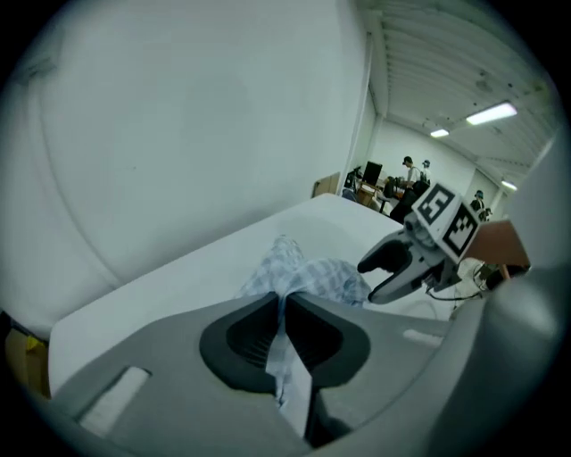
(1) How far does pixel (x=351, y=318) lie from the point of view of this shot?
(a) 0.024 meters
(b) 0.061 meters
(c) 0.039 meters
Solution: b
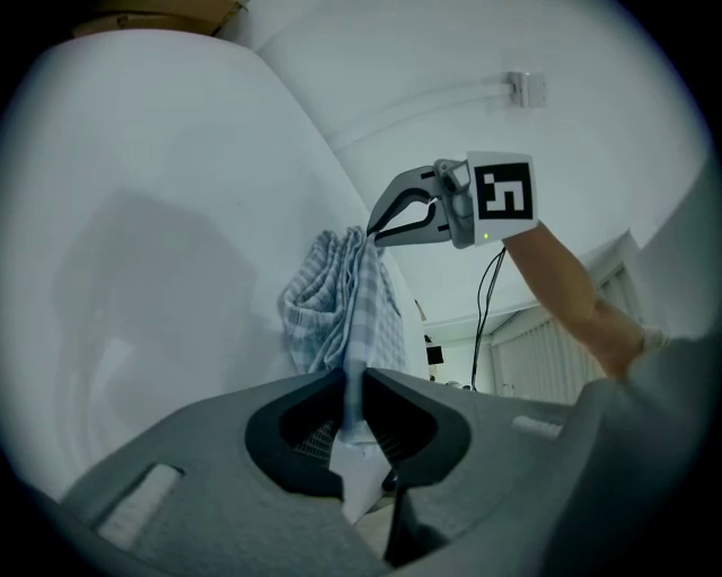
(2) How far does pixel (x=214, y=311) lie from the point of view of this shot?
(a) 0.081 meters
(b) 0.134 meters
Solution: a
